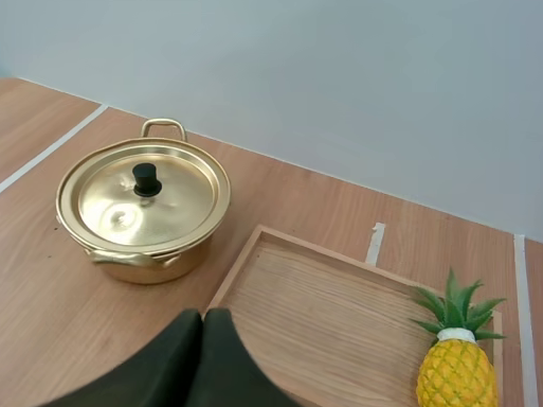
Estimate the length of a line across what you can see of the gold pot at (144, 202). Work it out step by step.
Actual span: about 16.7 cm
Opposite edges: (103, 148), (198, 264)
Span in pixels = sqrt((198 - 103)^2 + (264 - 148)^2) = 150 px
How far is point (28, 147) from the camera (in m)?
0.568
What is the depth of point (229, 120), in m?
0.574
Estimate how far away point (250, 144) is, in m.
0.588
